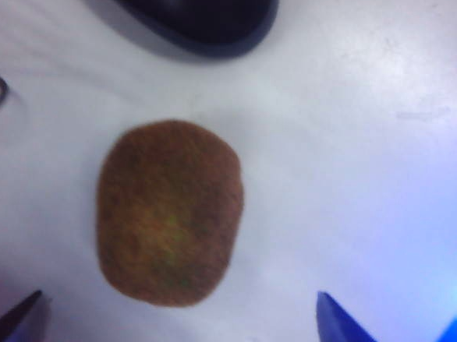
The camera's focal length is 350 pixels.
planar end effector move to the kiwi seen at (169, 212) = 0.006 metres left and 0.007 metres up
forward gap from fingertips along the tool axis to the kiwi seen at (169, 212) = 0.027 metres
